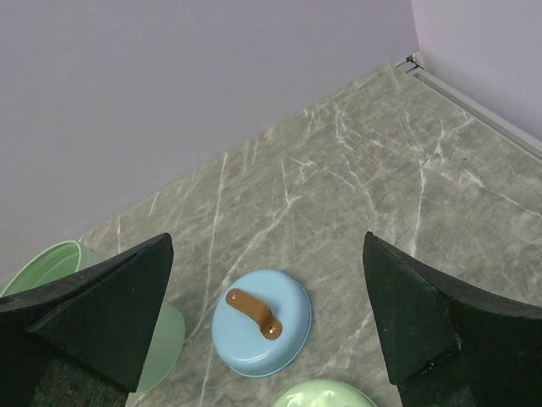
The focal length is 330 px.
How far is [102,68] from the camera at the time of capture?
480mm

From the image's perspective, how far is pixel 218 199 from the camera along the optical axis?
530 mm

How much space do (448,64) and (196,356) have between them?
0.536m

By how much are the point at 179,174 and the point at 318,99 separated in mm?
287

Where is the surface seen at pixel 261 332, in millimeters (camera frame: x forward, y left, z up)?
(318, 16, -125)

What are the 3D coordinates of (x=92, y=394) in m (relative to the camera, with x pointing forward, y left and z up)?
(0.088, 0.049, -0.051)

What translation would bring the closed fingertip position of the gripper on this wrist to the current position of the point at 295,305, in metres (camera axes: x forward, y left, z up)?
(0.177, -0.023, -0.083)

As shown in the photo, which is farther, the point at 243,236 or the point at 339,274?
the point at 243,236

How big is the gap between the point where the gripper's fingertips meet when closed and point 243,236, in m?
0.308

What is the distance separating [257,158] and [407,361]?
479 mm

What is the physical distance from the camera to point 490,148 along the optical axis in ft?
1.221

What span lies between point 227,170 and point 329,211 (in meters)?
0.228

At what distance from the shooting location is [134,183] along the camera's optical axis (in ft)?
1.995

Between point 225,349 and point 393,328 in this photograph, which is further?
point 225,349

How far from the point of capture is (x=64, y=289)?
8.4cm

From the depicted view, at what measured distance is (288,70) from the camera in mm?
545

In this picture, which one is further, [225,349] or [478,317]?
[225,349]

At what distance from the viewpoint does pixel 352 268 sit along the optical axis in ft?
1.154

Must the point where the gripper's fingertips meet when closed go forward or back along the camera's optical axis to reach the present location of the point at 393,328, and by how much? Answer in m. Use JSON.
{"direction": "back", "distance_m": 0.040}

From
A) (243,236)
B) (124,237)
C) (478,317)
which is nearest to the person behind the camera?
(478,317)

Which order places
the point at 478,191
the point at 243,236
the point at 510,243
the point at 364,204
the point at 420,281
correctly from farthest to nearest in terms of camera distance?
the point at 243,236
the point at 364,204
the point at 478,191
the point at 510,243
the point at 420,281

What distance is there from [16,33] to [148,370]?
17.92 inches

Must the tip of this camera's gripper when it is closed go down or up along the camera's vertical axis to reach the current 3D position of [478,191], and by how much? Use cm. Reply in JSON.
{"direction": "up", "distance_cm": 3.0}

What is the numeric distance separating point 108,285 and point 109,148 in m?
0.530

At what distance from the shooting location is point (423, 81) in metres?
0.524

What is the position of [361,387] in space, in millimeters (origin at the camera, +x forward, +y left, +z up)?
(278, -70, -156)

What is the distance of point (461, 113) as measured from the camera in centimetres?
42.5
